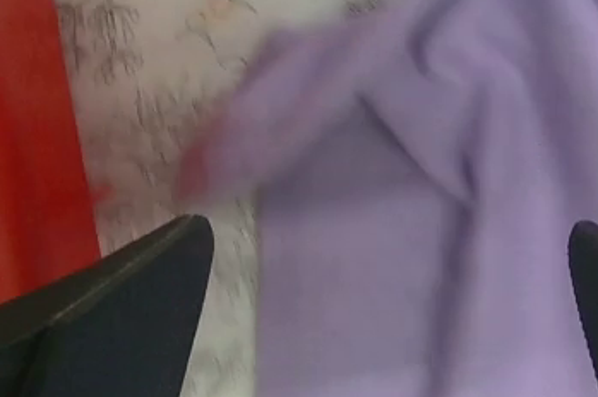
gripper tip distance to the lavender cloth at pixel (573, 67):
0.096 metres
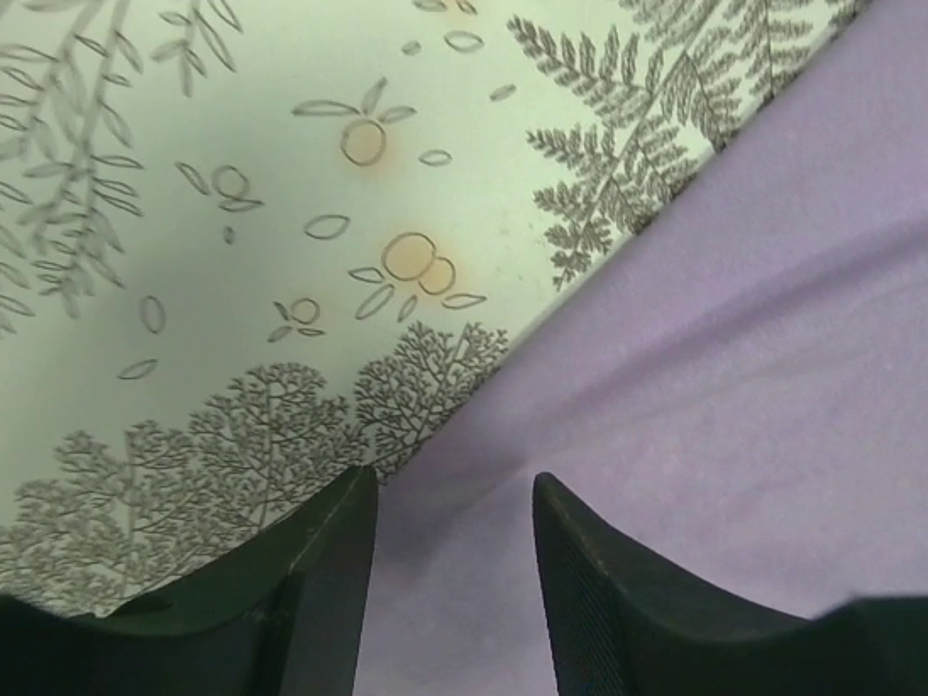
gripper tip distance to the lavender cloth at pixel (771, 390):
0.094 metres
